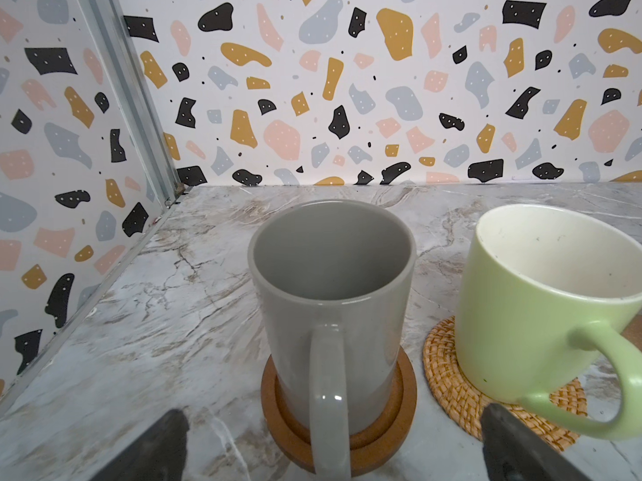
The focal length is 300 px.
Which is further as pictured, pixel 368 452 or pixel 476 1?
pixel 476 1

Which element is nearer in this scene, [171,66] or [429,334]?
[429,334]

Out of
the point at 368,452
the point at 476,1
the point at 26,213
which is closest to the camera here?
the point at 368,452

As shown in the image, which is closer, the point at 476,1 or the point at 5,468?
the point at 5,468

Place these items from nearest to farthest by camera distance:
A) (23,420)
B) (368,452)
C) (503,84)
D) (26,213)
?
(368,452), (23,420), (26,213), (503,84)

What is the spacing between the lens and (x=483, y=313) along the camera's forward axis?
16.5 centimetres

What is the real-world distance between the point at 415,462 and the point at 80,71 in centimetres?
51.1

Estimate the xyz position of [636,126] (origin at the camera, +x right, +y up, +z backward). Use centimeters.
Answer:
(47.4, 16.0, -44.0)

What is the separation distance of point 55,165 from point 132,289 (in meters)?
0.162

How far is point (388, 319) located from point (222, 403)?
15.0cm

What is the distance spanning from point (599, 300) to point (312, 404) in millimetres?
129

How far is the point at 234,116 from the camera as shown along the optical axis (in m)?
0.469

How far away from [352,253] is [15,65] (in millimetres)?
377

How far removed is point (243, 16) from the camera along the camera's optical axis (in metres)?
0.403

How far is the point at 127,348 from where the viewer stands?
25.4 cm

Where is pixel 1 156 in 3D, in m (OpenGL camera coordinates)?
(-0.296, 0.073, -0.295)

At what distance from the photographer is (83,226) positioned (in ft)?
1.229

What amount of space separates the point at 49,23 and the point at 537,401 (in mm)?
549

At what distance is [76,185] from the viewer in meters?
0.369

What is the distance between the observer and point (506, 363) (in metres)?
0.166

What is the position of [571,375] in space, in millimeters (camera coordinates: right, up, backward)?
(141, -71, -159)

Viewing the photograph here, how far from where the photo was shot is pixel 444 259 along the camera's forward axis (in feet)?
1.063

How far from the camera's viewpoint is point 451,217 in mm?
386
